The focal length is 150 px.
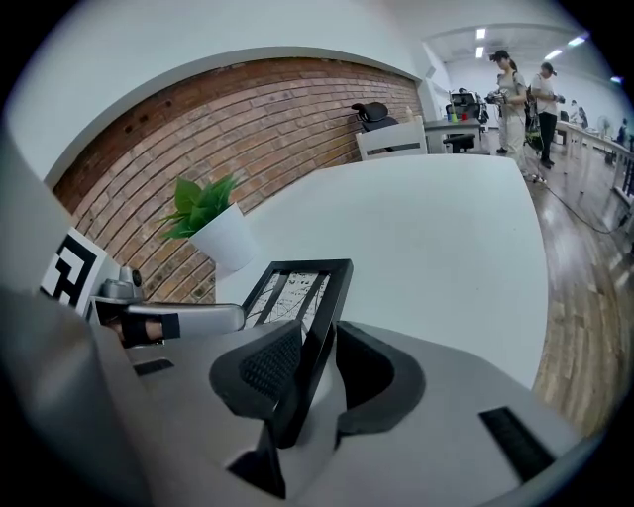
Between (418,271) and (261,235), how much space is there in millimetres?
330

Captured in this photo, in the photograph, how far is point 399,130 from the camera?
1.759 feet

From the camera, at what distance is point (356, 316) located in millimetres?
112

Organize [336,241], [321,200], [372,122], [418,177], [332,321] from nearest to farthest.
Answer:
[332,321] < [336,241] < [418,177] < [321,200] < [372,122]

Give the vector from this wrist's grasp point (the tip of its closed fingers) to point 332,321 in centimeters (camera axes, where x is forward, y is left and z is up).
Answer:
(0.7, -1.9, -0.4)

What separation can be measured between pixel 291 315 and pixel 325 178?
20.16 inches

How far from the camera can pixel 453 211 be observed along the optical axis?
0.476ft

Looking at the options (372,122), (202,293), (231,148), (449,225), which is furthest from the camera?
(372,122)

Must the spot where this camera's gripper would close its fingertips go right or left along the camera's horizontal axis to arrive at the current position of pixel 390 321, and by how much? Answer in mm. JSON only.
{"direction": "right", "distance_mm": 60}

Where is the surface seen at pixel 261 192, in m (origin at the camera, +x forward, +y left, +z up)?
(0.665, 0.269, 0.274)

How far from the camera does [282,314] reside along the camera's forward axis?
0.423 ft

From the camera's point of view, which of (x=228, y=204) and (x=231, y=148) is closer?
(x=228, y=204)

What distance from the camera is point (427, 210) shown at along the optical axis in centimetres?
16.7

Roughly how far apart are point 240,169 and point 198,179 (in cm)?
18.4

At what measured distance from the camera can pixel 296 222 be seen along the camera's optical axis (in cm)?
31.4

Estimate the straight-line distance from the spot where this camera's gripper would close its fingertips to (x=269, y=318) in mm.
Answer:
46

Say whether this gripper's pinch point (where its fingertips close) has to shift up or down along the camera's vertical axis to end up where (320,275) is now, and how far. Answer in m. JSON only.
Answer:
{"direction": "up", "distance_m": 0.029}

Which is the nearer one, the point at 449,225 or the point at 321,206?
the point at 449,225

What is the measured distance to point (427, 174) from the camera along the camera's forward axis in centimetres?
24.1

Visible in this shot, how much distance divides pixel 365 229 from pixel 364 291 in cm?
9.7

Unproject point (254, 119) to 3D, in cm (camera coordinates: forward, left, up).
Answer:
(53.9, 29.7, 61.2)

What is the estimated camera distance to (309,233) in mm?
251

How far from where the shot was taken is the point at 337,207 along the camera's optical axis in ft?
0.932

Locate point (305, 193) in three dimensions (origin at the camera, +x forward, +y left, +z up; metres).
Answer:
(0.464, 0.038, 0.182)

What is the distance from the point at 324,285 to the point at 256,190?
670 mm

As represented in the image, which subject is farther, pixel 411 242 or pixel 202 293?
pixel 202 293

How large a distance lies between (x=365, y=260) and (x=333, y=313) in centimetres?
6.6
